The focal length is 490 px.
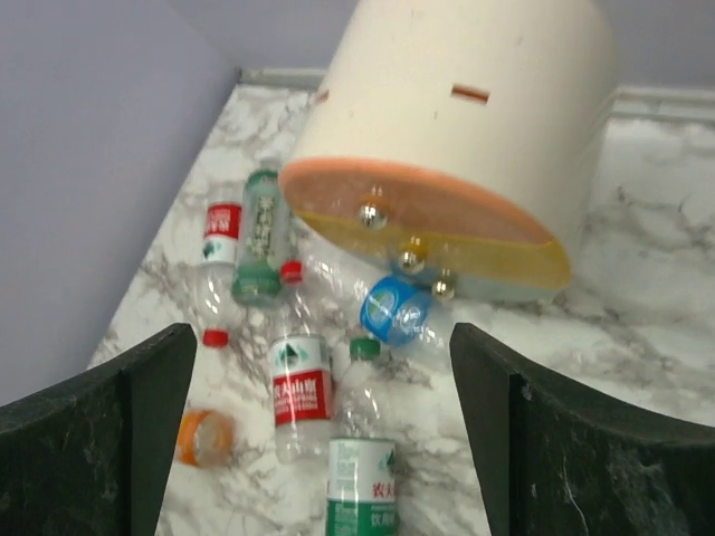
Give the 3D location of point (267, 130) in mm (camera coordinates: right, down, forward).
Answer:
(-143, -218, 762)

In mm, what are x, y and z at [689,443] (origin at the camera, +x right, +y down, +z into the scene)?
(33, 18, 49)

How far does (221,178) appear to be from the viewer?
77.3cm

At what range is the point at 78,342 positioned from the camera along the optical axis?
79.0cm

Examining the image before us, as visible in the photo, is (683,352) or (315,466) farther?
(315,466)

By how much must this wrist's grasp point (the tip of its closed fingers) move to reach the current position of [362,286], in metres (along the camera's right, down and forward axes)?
(0.017, 0.002, 0.423)

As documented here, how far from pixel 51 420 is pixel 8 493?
1.4 cm

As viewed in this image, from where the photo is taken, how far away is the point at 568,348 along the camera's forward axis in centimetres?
44.2

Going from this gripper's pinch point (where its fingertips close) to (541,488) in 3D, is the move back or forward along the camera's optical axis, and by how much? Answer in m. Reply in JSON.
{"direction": "back", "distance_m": 0.065}

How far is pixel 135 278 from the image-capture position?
2.599 ft

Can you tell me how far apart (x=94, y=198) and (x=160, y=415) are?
2.463ft

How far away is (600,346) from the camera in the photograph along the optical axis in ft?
1.411

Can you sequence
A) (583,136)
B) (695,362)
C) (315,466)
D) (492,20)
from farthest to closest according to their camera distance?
(315,466)
(695,362)
(583,136)
(492,20)

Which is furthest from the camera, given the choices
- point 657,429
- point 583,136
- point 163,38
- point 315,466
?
point 163,38

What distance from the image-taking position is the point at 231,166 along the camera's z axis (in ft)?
2.533

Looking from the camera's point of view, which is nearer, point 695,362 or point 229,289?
point 695,362

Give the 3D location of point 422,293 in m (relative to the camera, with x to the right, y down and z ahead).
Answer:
(0.065, 0.025, 0.487)

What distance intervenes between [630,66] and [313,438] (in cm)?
48.2

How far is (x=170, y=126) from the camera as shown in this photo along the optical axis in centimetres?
82.3

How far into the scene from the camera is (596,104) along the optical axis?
334 millimetres

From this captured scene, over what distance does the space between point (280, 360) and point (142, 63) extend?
559 mm

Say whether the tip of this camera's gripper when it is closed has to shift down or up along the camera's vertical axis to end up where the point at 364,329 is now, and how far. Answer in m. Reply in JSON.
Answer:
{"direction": "down", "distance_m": 0.045}

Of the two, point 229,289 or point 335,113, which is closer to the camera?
point 335,113

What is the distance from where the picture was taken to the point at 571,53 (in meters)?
0.313

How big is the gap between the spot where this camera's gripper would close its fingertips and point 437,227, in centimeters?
20.4

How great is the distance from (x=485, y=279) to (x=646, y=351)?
15.0cm

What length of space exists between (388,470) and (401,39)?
13.92 inches
